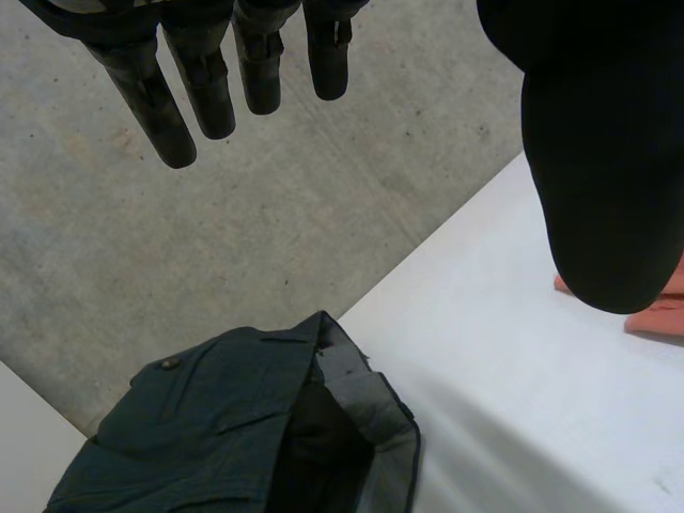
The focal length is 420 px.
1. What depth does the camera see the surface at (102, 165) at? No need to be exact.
Somewhere near 59 centimetres.
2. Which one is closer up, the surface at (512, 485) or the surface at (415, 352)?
The surface at (512, 485), I think.
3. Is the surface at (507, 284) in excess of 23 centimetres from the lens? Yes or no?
yes
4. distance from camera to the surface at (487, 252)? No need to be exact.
48 centimetres from the camera.
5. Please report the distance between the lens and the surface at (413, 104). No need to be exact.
About 69 centimetres from the camera.
